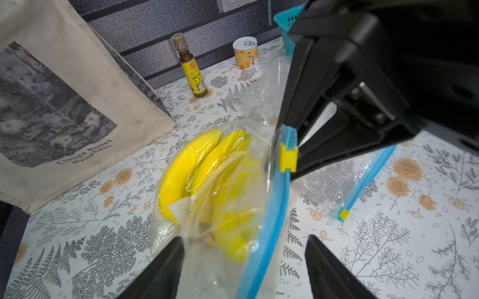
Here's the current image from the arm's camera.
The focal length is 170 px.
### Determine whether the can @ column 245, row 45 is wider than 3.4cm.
yep

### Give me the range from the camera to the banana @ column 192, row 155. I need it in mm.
The depth of the banana @ column 192, row 155 is 224mm.

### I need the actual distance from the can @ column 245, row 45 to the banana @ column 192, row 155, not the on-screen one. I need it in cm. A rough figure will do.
A straight line from the can @ column 245, row 45 to the banana @ column 192, row 155 would be 41cm long.

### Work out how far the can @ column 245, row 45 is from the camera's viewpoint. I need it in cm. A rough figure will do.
In this image, the depth of the can @ column 245, row 45 is roughly 50cm.

